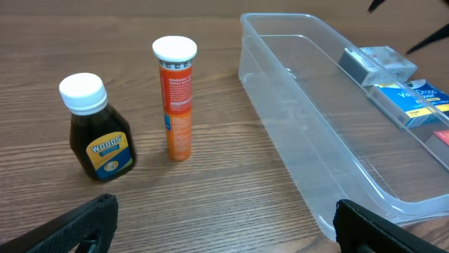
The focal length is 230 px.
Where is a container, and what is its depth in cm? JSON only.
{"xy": [290, 49], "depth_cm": 38.0}
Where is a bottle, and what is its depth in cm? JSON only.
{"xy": [102, 143], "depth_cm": 19.9}
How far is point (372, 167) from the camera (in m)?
0.288
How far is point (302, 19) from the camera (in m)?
0.349
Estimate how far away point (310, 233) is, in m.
0.222
